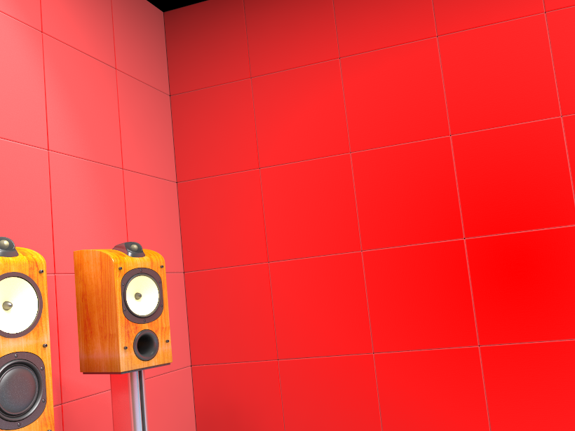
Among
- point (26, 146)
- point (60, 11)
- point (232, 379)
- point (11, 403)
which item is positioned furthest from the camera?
point (232, 379)

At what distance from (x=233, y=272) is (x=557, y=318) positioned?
5.24 feet

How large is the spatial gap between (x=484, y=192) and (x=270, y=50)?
1357 mm

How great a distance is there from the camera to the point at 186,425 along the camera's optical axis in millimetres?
3218

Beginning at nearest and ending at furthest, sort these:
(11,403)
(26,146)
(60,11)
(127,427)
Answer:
(11,403)
(127,427)
(26,146)
(60,11)

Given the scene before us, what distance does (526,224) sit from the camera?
281cm

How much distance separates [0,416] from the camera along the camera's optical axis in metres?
1.49

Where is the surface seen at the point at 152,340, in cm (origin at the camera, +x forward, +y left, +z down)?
(206, 44, 41)

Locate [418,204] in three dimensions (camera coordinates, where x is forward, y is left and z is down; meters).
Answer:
(2.99, -0.63, -0.05)

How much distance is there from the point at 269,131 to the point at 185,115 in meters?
0.52

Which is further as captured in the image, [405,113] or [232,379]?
[232,379]

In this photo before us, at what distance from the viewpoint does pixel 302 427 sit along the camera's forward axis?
3.10 meters

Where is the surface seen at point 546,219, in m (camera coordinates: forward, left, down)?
(2.78, -1.17, 0.02)

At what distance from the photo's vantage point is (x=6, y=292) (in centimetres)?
157

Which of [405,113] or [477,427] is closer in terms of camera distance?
[477,427]

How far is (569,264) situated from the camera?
108 inches

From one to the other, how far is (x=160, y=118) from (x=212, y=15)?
0.65m

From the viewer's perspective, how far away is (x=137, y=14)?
3.32m

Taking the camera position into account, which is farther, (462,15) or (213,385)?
(213,385)

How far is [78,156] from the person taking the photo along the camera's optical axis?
2704 mm

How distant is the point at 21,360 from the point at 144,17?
2.32 metres

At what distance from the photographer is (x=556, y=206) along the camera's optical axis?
2770 mm

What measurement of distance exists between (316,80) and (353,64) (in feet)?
0.67
